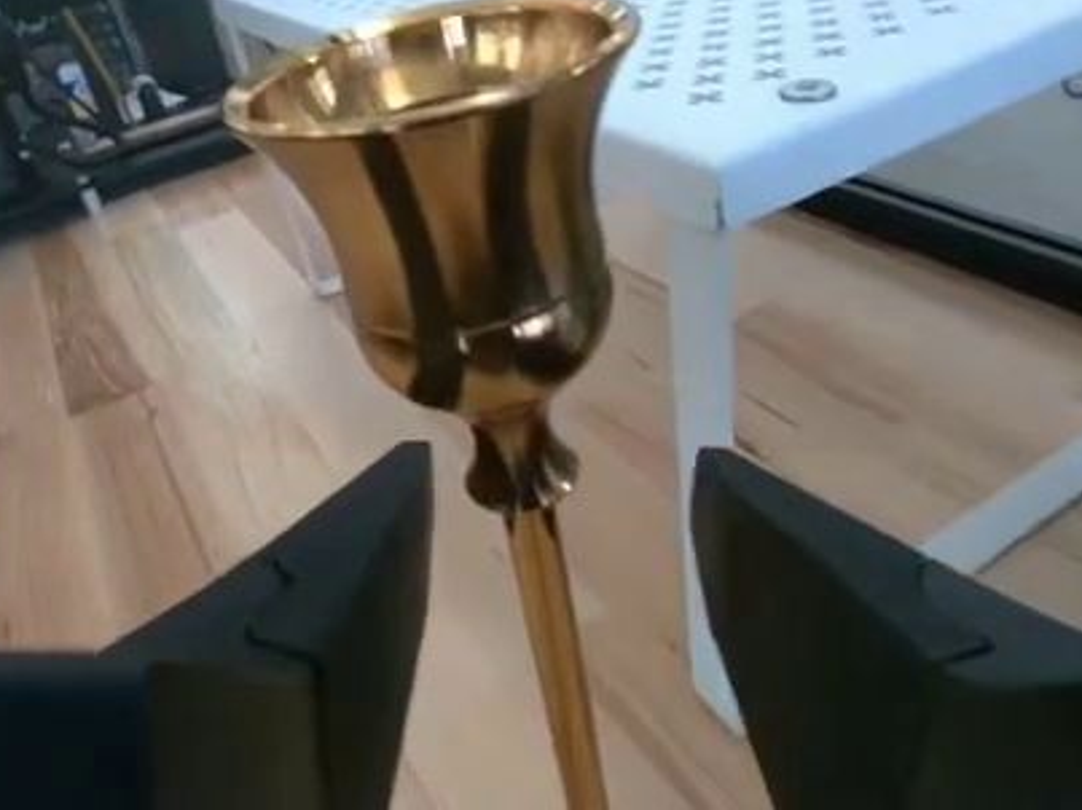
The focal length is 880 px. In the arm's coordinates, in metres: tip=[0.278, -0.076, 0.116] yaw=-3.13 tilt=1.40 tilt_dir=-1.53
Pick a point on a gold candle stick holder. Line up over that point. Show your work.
Gold candle stick holder: at (444, 221)
Where the gripper would land: (566, 482)
Error right in the image ~ -0.005 m
Error up in the image ~ -0.024 m, ignoring height (the point only appears above the landing spot because of the viewpoint)
Image right, in the arm's axes = (cos(yaw), sin(yaw)) = (cos(-3.13), sin(-3.13)) = (-1.000, -0.012)
Image up, in the arm's axes = (-sin(yaw), cos(yaw)) = (0.012, -1.000)
Move = error right * image right + error up * image up = -0.005 * (-1.000, -0.012) + (-0.024) * (0.012, -1.000) = (0.005, 0.024) m
Goal = tip + move = (0.278, -0.076) + (0.005, 0.024) = (0.283, -0.052) m
Length of the move = sqrt(0.005**2 + 0.024**2) = 0.025 m
Lined up already (within 0.02 m)? 0.025 >= 0.02, so no
